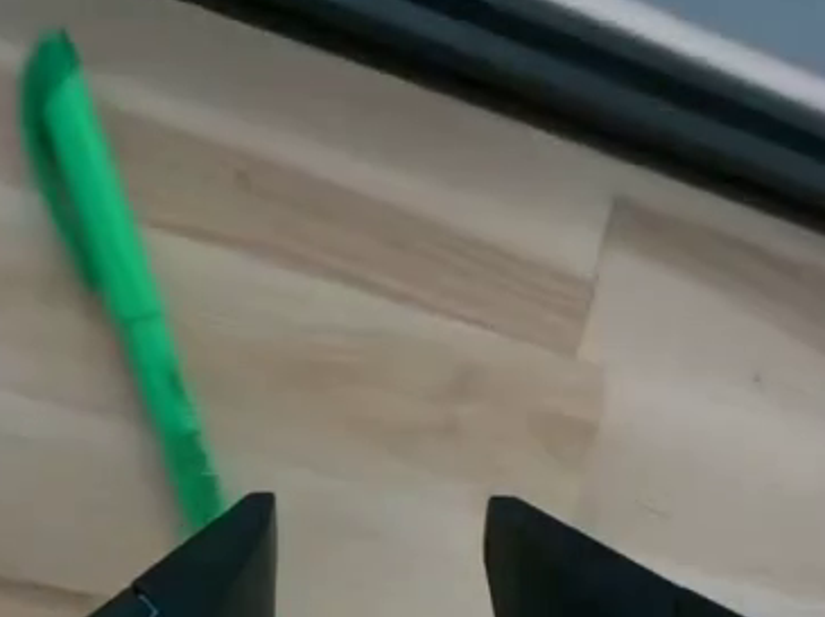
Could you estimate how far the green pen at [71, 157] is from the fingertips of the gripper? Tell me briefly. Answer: The separation between the fingertips and the green pen at [71, 157] measures 11.7 cm.
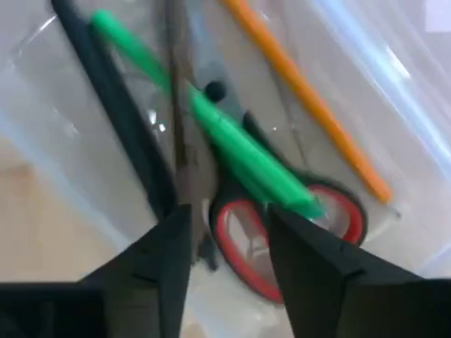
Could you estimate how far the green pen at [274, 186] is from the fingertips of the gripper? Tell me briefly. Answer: The separation between the fingertips and the green pen at [274, 186] measures 3.2 cm.
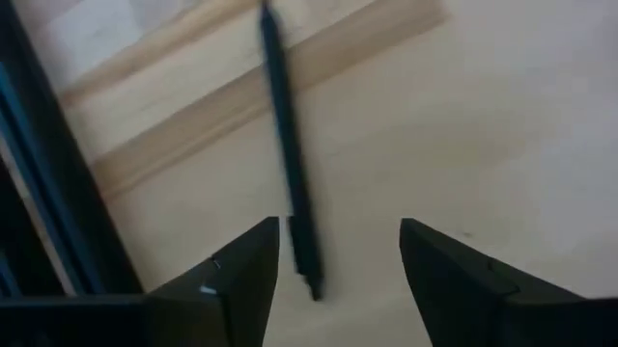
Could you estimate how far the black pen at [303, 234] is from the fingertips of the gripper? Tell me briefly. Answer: The separation between the fingertips and the black pen at [303, 234] measures 5.9 cm.
